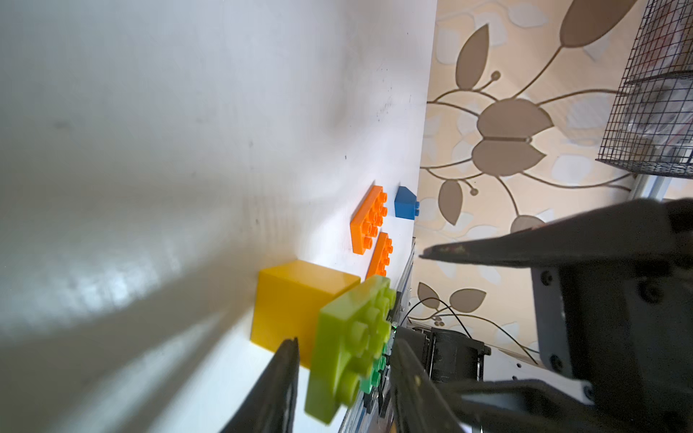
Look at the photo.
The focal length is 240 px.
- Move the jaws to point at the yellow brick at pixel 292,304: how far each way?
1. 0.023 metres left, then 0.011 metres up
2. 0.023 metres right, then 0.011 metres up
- 1. 0.023 metres left, then 0.011 metres up
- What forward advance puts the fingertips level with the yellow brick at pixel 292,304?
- 0.013 metres.
